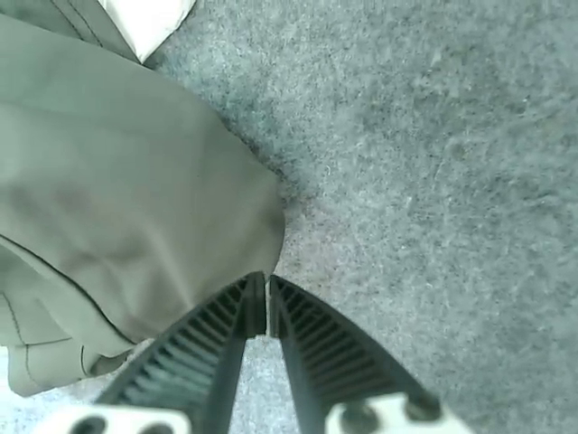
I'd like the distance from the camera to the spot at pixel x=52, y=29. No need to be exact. Approximately 18 centimetres
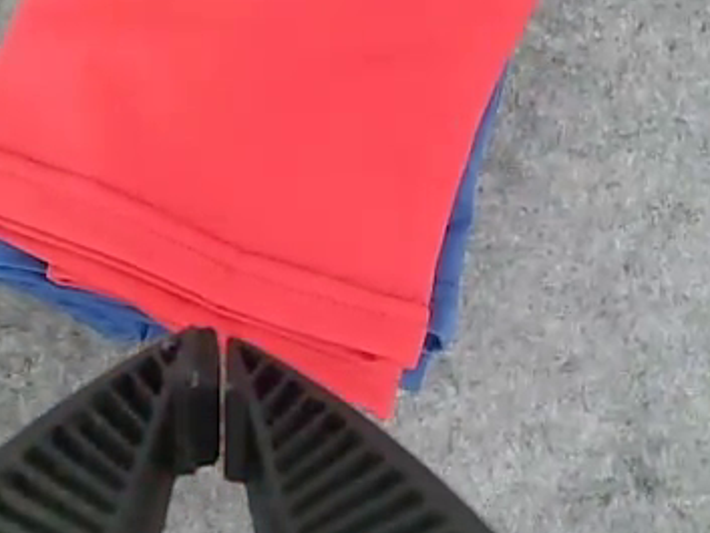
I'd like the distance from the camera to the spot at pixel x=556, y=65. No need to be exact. Approximately 34 centimetres
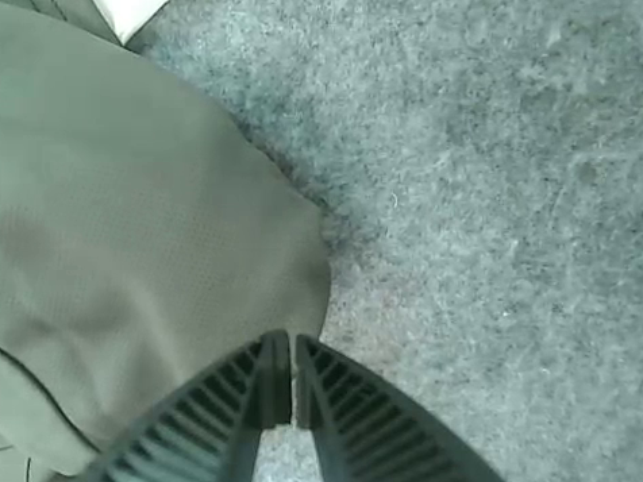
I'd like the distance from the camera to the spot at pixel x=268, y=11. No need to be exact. Approximately 21 centimetres
